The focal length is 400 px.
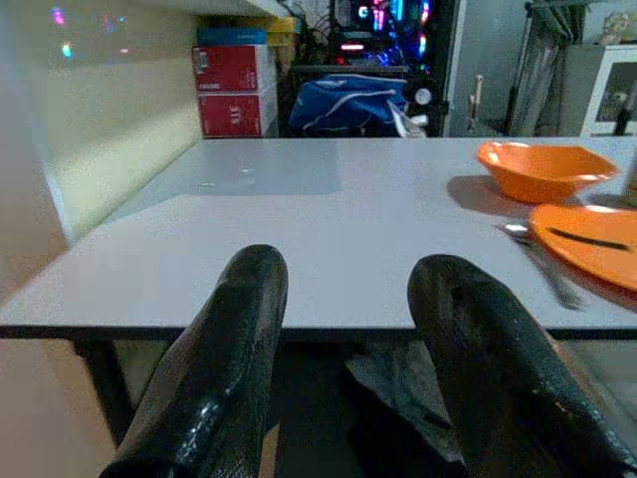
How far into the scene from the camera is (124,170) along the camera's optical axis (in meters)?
0.605

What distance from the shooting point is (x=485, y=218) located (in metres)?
0.501

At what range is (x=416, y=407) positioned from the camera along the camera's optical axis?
83.9cm

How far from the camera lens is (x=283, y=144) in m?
0.870

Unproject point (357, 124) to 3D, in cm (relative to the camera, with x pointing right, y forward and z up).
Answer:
(9.1, 96.7, 26.4)

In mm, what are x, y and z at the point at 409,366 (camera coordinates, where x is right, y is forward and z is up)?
(193, 866, -283)

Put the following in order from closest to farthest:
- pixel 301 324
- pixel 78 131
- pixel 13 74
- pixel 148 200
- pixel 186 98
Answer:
1. pixel 301 324
2. pixel 13 74
3. pixel 78 131
4. pixel 148 200
5. pixel 186 98

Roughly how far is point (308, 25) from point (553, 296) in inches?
48.19

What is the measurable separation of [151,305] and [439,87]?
104.3 centimetres

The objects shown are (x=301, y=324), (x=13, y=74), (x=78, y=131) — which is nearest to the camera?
(x=301, y=324)

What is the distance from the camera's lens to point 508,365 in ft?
0.201

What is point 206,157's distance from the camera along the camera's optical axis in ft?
2.602

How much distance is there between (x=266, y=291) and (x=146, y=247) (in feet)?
1.380

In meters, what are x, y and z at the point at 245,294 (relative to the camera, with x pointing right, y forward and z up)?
(-0.014, 0.075, -0.011)

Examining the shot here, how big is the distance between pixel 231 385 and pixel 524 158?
0.663 metres

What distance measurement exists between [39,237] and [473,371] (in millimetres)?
549

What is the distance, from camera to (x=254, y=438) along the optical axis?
65mm

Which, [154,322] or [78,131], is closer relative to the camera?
[154,322]

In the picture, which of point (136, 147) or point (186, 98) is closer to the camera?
point (136, 147)

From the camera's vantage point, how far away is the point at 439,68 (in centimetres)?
127.9

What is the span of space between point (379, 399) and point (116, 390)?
0.716 m

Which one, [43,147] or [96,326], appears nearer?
[96,326]

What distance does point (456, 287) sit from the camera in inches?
3.12
